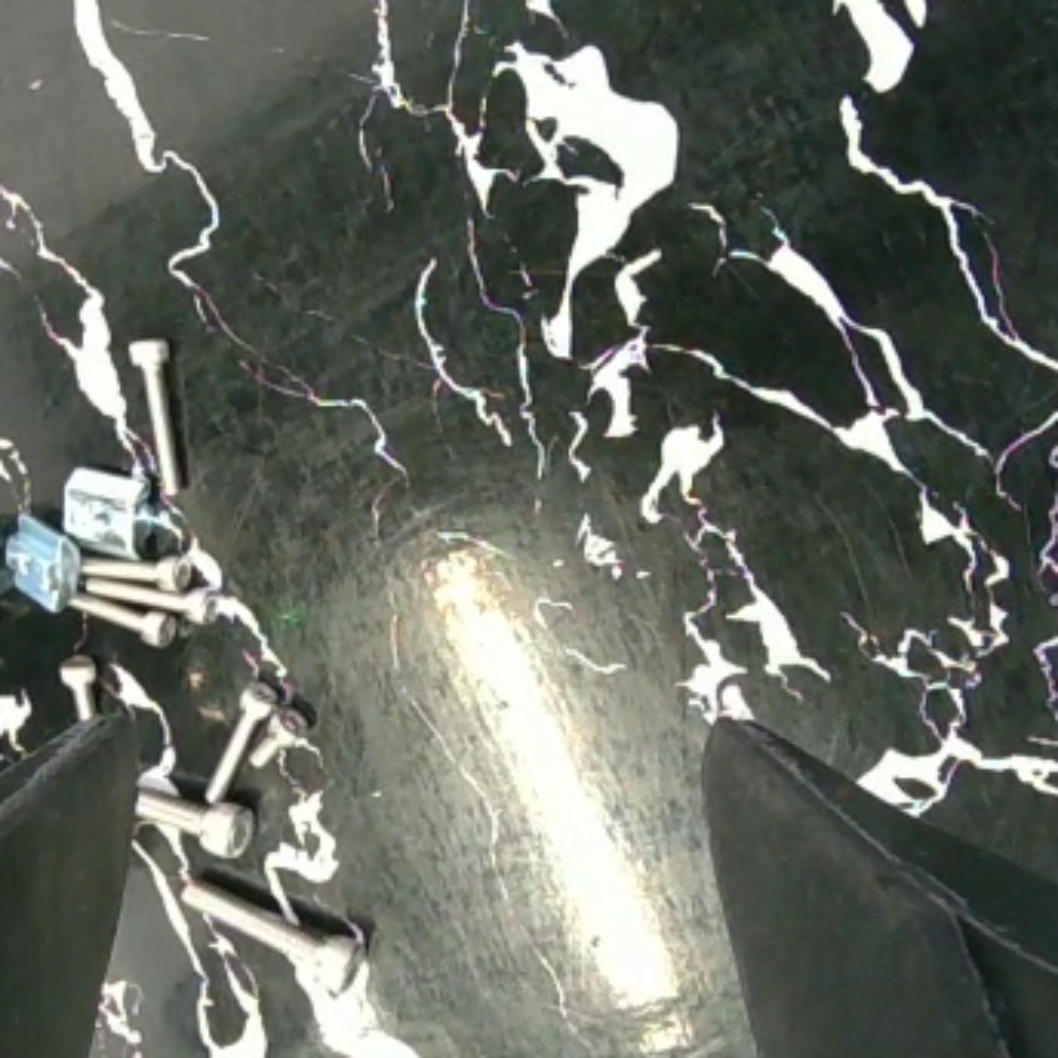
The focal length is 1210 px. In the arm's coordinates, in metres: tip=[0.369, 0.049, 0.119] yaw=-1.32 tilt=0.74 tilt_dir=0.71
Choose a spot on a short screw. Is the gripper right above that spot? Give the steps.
Short screw: pixel (333, 961)
Spot straight below the gripper: (622, 577)
Error right in the image ≈ -0.066 m
Error up in the image ≈ -0.098 m
Image right, in the arm's axes = (cos(yaw), sin(yaw)) = (cos(-1.32), sin(-1.32)) = (0.248, -0.969)
Image up, in the arm's axes = (-sin(yaw), cos(yaw)) = (0.969, 0.248)
Move = error right × image right + error up × image up = -0.066 × (0.248, -0.969) + (-0.098) × (0.969, 0.248) = (-0.111, 0.040) m
New position = tip + move = (0.369, 0.049) + (-0.111, 0.040) = (0.258, 0.089) m
Length of the move = √((-0.111)² + 0.040²) = 0.118 m
Lined up (within 0.02 m)? 0.118 ≥ 0.02, so no
